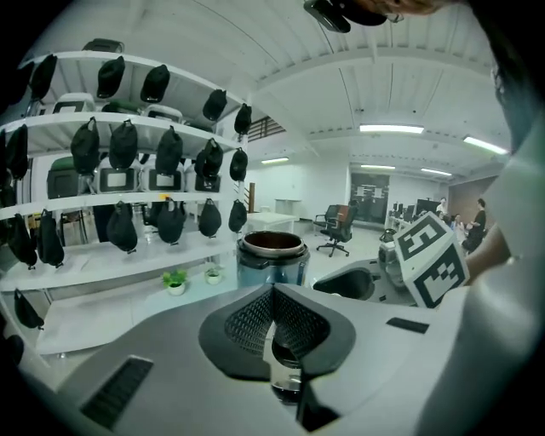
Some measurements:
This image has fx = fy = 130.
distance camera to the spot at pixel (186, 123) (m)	0.82
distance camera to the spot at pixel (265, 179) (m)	5.20
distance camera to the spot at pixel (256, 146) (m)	4.51
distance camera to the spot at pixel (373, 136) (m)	2.08
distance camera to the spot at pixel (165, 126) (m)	0.52
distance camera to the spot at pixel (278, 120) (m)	2.22
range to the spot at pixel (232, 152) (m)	1.10
